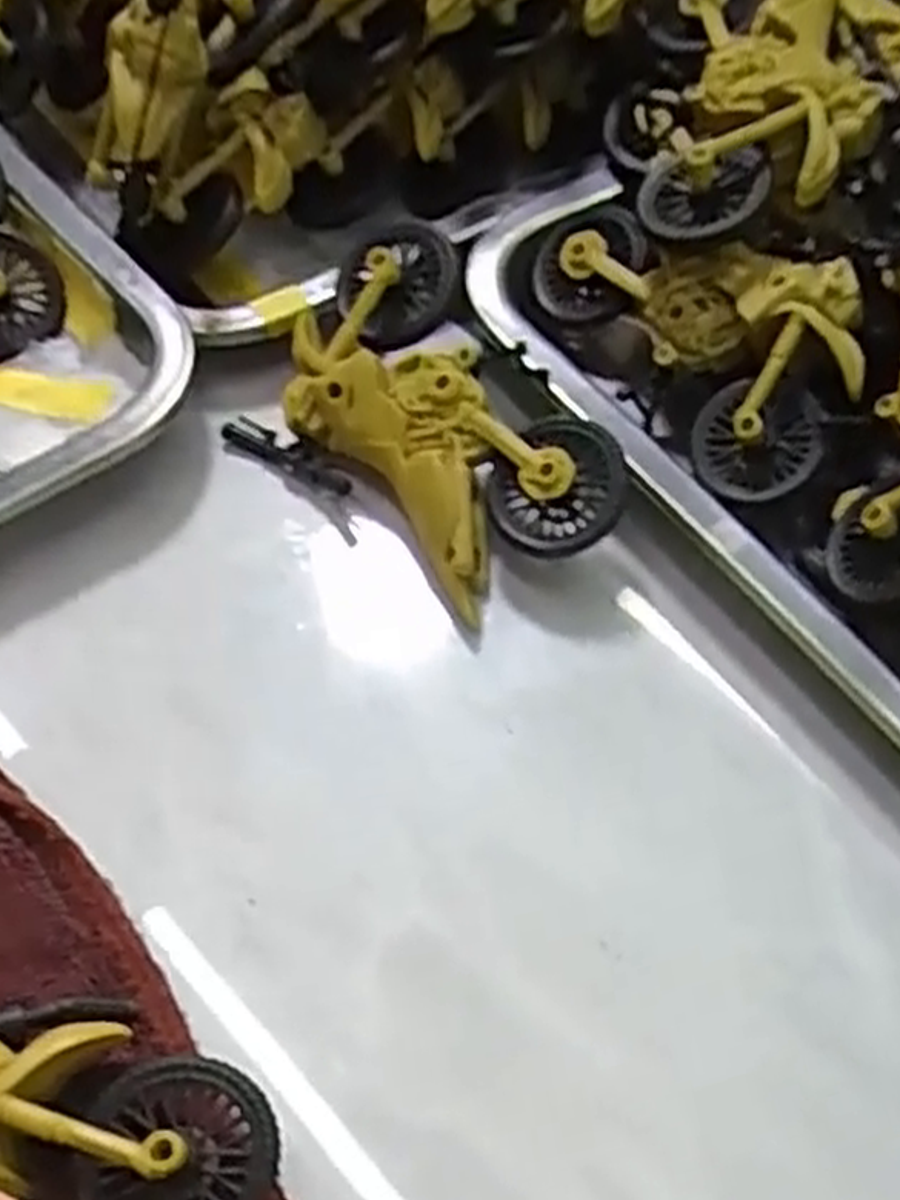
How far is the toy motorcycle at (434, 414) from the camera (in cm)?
33.0
